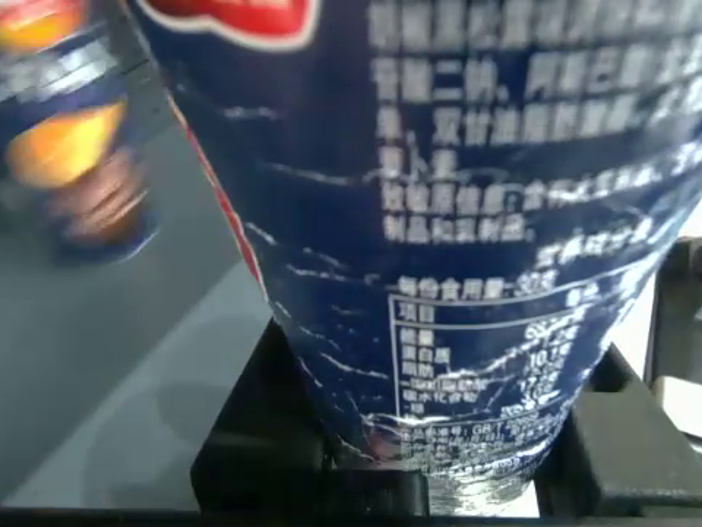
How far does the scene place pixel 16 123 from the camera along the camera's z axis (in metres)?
0.26

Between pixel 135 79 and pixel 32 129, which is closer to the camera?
pixel 32 129

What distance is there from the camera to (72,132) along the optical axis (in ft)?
0.88

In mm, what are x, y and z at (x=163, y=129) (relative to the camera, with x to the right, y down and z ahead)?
(-165, -118, 436)

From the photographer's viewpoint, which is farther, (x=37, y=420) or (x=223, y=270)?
(x=223, y=270)

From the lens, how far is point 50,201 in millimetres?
290

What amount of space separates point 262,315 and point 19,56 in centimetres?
17.8

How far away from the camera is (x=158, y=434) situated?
24.3 cm

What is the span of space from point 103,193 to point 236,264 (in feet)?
0.29

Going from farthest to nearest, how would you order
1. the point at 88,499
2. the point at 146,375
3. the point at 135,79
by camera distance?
the point at 135,79
the point at 146,375
the point at 88,499

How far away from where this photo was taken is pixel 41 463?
0.752 ft

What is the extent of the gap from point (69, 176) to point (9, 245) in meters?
0.09

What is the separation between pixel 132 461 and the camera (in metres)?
0.23

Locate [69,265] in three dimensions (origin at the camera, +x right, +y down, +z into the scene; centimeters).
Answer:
(-18.2, 0.2, 32.3)

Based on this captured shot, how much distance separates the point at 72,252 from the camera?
31.6cm

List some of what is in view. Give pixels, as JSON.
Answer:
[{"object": "can", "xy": [503, 264]}]

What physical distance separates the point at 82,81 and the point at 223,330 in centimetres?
15.2

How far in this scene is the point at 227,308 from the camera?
0.31 metres
